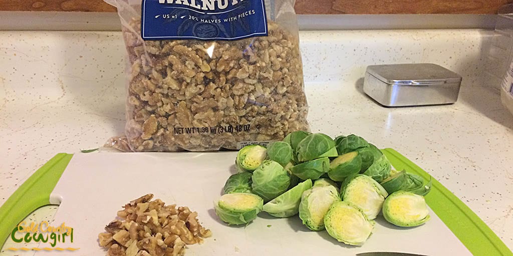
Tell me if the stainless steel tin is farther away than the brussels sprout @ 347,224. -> yes
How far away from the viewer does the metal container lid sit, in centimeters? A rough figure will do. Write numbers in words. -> seventy-four centimetres
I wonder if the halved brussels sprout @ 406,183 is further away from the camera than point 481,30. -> no
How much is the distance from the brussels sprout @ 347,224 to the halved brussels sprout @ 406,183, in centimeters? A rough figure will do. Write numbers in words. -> eight centimetres
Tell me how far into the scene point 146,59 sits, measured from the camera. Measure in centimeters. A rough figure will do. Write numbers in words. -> fifty-seven centimetres
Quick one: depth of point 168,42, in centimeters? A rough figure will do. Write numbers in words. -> fifty-seven centimetres
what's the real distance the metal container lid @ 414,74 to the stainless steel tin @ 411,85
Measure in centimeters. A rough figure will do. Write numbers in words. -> two centimetres
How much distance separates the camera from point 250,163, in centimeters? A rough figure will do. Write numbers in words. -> fifty-three centimetres
